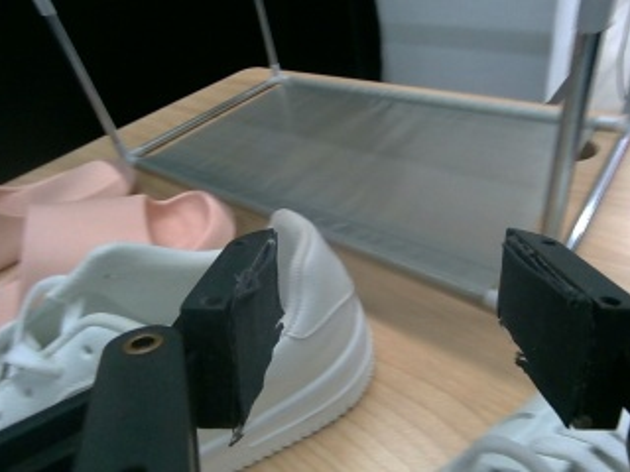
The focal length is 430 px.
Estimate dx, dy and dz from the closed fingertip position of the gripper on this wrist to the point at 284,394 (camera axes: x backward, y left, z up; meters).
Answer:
(-0.087, 0.033, -0.066)

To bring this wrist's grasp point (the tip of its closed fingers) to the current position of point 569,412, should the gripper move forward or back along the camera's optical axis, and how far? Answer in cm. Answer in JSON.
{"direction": "back", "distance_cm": 4.0}

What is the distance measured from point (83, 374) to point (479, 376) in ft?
0.618

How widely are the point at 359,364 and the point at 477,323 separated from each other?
83mm

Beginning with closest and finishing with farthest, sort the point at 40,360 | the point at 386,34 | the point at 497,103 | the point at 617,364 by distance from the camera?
the point at 617,364, the point at 40,360, the point at 497,103, the point at 386,34

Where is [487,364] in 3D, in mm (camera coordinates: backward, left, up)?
(-232, -97, -72)

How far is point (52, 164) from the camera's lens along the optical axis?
1.881ft

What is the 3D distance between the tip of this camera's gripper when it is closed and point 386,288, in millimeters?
185

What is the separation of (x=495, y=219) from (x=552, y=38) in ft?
4.925

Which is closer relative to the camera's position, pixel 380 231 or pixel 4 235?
pixel 380 231

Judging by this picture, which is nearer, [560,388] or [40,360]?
[560,388]

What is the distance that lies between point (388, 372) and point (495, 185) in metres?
0.196

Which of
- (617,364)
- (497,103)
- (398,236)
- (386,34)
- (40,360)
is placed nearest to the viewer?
(617,364)

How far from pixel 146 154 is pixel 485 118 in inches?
15.63

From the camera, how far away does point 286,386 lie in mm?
195

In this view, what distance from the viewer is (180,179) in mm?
462

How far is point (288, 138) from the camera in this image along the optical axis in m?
0.493

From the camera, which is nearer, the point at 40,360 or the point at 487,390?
the point at 40,360

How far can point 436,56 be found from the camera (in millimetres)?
1688

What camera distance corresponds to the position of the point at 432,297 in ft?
0.907

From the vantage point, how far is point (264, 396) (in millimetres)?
193

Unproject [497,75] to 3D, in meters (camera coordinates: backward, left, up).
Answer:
(-1.606, -0.711, 0.627)

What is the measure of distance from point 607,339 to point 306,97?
1.825ft

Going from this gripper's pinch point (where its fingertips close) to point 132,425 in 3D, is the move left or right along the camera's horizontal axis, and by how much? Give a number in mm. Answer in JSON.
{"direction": "left", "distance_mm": 41}

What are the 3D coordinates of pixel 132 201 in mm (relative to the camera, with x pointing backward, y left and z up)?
(-333, 135, 26)

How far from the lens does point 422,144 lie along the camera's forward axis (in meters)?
0.425

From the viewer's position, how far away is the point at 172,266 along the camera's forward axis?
0.727ft
